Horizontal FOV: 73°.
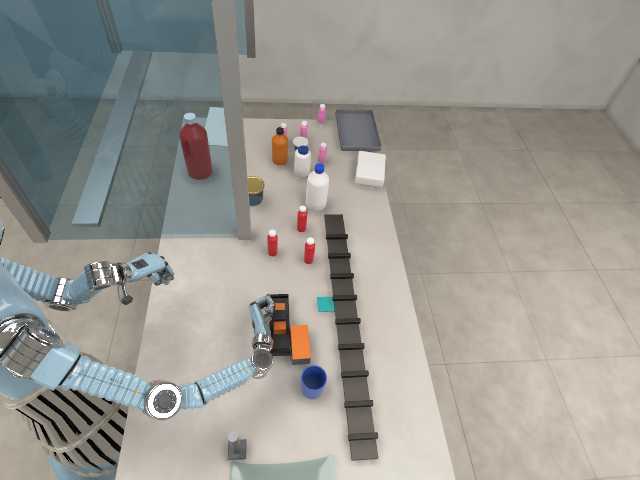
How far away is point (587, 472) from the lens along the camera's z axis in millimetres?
2083

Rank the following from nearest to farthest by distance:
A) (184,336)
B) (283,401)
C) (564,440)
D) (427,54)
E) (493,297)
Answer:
(283,401) → (184,336) → (564,440) → (493,297) → (427,54)

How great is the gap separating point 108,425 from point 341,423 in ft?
2.801

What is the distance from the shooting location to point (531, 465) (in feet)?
6.833

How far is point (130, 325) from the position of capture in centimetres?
236.3

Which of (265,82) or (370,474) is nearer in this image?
(370,474)

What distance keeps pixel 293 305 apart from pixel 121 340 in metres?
1.262

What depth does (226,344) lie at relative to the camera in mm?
1446

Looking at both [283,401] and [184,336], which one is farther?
[184,336]

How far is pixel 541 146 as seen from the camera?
3.648 m

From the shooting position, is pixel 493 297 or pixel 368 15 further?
pixel 368 15

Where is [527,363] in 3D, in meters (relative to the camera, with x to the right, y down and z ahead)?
(1.165, 0.694, 2.411)

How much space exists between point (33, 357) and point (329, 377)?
82.9cm

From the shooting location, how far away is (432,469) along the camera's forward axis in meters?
1.259

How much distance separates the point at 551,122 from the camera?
12.724 ft

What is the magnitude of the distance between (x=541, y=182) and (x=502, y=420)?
6.462 ft

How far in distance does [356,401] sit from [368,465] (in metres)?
0.178

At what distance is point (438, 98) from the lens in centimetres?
383.0

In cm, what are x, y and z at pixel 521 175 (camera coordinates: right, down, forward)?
(159.4, -51.0, 339.7)

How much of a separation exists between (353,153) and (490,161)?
72.61 inches

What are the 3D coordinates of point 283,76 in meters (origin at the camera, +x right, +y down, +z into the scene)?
(-0.301, -1.349, 3.543)

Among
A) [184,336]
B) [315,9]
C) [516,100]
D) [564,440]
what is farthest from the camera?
[516,100]

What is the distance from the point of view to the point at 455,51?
348.8 centimetres
